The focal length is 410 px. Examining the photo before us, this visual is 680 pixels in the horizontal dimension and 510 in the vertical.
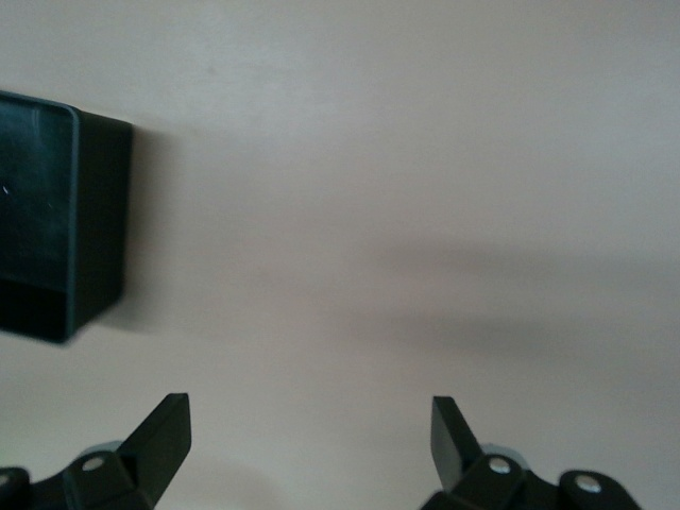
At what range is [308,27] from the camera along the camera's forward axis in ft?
1.383

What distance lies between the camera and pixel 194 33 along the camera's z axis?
1.419 ft

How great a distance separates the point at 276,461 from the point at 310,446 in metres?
0.053

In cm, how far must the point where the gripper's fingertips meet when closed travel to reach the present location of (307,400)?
37.4

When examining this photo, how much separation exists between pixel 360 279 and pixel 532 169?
22.0 cm

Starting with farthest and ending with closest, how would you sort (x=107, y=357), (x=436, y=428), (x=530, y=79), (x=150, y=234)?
1. (x=107, y=357)
2. (x=150, y=234)
3. (x=530, y=79)
4. (x=436, y=428)

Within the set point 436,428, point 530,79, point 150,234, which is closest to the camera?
point 436,428

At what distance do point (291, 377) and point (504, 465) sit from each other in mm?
433

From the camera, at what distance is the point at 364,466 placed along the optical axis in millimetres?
531

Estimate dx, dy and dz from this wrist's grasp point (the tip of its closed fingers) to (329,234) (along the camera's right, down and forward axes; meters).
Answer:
(-0.004, -0.085, 0.304)

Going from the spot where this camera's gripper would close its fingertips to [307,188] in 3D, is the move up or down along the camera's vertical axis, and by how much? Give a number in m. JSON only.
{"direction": "up", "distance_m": 0.135}

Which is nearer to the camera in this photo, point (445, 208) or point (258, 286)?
point (445, 208)

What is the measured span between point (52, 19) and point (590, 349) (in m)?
0.702

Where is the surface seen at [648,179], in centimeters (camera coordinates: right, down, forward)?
(31.9, -8.1, 42.5)

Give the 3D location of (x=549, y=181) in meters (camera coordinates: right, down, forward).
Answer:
(0.220, -0.080, 0.434)

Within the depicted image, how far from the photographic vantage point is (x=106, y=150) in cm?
41.4

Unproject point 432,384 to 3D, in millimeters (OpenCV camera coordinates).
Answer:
(109, 154, 497)

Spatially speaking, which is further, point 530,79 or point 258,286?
point 258,286

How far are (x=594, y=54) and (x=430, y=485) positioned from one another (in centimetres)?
52.8

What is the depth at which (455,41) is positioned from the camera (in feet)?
1.352

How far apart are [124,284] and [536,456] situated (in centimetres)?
55.1

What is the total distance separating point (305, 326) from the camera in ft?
1.624

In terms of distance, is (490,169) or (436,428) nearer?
(436,428)

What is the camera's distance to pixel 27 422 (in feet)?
1.838

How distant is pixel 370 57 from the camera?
423mm

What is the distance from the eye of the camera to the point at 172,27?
0.433 metres

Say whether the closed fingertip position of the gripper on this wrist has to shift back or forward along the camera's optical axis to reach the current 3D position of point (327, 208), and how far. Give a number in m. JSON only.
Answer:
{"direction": "forward", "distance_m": 0.298}
